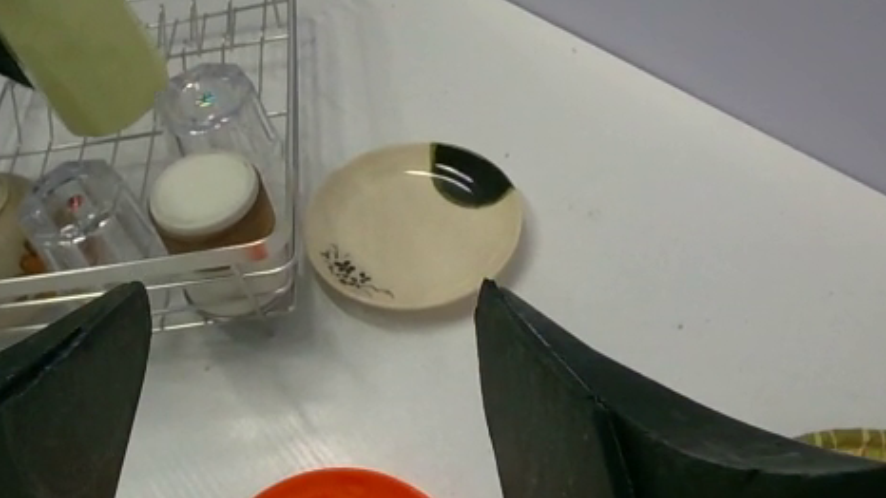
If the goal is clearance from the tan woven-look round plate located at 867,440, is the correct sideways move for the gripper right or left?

left

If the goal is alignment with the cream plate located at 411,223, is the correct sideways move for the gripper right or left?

right

